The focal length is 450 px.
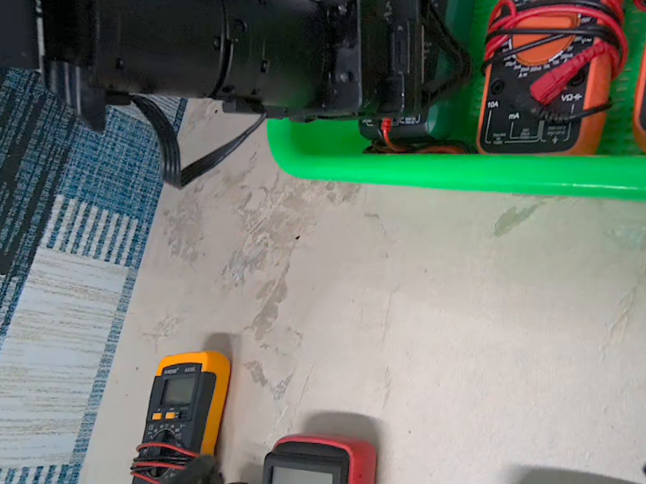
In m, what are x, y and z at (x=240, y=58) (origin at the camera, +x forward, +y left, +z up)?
(0.219, 0.034, 0.078)

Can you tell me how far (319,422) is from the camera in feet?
1.226

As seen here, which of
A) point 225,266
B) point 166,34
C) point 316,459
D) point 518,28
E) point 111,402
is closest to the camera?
point 166,34

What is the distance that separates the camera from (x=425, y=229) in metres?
0.342

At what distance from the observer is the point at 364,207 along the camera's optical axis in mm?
402

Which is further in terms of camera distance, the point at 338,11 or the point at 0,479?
the point at 0,479

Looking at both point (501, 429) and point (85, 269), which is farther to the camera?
point (85, 269)

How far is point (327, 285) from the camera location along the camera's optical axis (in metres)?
0.411

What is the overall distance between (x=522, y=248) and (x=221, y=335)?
0.345 metres

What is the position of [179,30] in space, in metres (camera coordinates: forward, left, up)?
(0.202, 0.054, 0.080)

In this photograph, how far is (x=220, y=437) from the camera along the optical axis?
1.536ft

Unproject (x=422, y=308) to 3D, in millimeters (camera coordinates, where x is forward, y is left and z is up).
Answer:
(325, -75, -46)

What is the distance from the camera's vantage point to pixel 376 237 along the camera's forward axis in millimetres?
381

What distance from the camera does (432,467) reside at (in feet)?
0.941

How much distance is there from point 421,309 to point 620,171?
0.191 m

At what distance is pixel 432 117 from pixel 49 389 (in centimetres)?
65.8

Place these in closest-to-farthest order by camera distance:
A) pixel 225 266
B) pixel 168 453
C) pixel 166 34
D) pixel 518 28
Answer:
pixel 166 34 < pixel 518 28 < pixel 168 453 < pixel 225 266

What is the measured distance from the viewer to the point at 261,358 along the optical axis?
45.5 centimetres

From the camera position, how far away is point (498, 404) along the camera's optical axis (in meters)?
0.261

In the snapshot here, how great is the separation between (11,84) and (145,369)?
396 mm

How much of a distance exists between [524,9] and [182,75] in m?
0.203

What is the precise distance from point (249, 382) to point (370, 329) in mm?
153

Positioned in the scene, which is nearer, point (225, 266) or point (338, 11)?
point (338, 11)
